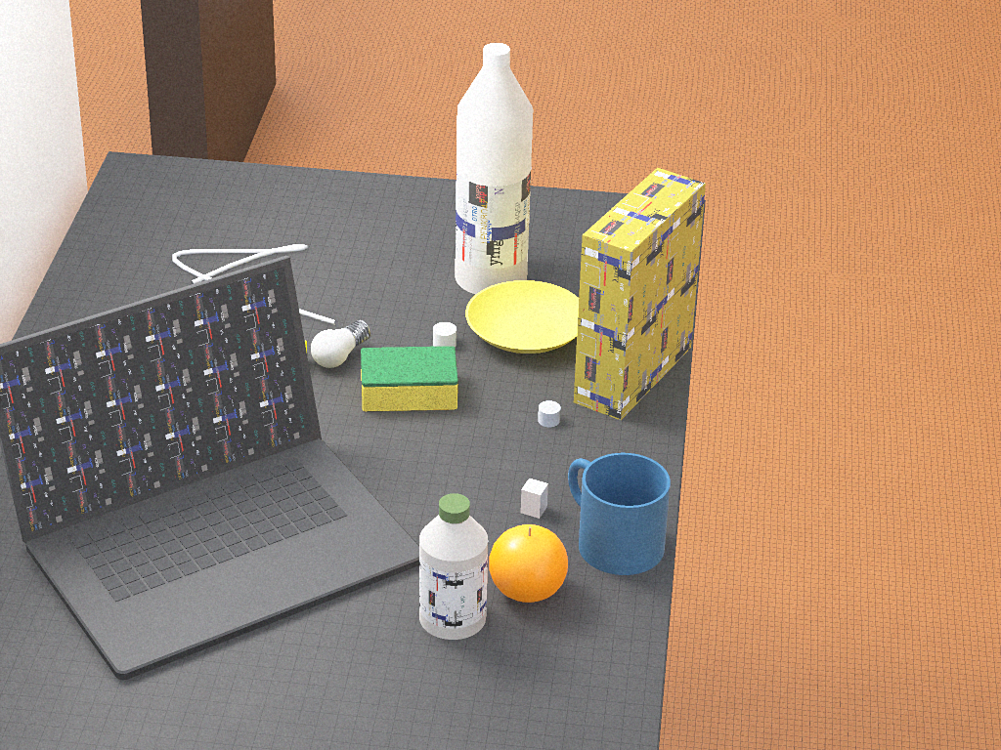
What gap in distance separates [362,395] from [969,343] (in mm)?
1953

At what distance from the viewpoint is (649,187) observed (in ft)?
8.189

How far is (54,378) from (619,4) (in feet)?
10.477

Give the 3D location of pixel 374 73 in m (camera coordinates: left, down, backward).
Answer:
(0.277, -0.664, -4.963)

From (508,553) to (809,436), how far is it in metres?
1.783

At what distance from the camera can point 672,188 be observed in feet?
8.181

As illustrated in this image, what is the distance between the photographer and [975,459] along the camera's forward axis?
3.890m

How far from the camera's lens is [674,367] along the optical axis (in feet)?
8.550

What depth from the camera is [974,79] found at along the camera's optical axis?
5.006m

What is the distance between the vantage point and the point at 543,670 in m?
2.192

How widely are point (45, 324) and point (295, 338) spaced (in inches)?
15.44

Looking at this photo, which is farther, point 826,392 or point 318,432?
point 826,392

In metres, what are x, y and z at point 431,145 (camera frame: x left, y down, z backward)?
(0.144, -0.480, -4.714)

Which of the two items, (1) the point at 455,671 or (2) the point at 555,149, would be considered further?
(2) the point at 555,149

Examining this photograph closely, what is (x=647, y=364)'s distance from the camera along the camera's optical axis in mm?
2535

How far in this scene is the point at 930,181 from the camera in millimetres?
4645

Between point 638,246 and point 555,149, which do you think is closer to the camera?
point 638,246
